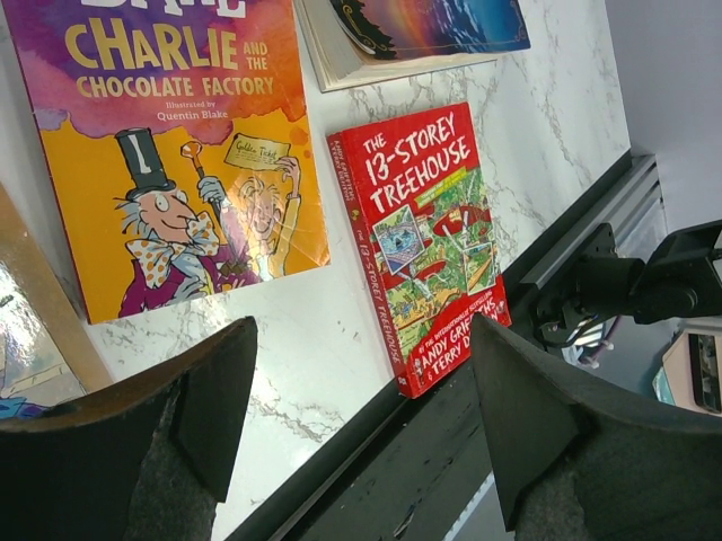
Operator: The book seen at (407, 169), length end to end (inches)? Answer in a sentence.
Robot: The maximum extent of the book seen at (407, 169) is roughly 7.7 inches.
